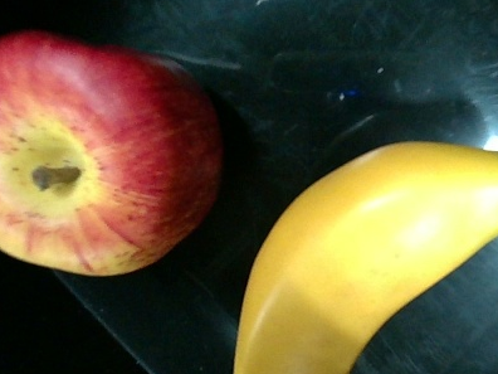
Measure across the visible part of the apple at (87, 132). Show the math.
Actual size ≈ 5.9 cm
Edges: (60, 270), (105, 47)
Size in the image = √((105 − 60)² + (270 − 47)²) = 227 px
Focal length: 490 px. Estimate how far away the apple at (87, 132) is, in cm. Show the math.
Distance from the camera = focal length × actual size ÷ size in the image = 490 × 5.9 ÷ 227 = 12.7 cm
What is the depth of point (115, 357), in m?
0.209
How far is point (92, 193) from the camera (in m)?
0.121
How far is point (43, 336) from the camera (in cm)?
18.9
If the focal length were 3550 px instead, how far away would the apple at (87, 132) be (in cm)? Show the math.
Distance from the camera = focal length × actual size ÷ size in the image = 3550 × 5.9 ÷ 227 = 92.3 cm
